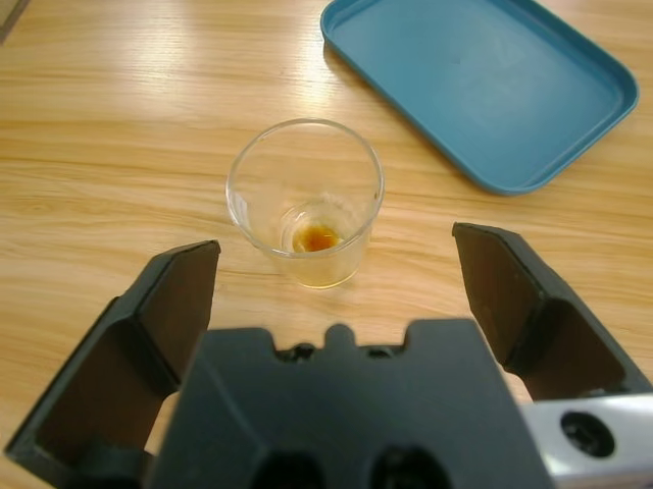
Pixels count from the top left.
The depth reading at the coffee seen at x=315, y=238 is 21.8 cm.
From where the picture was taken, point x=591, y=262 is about 20.6 cm away.
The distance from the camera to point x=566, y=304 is 7.0 cm.
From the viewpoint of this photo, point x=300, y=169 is 19.8 cm away.
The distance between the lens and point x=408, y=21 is 27.2 cm.
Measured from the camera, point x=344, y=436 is 4.3 cm away.
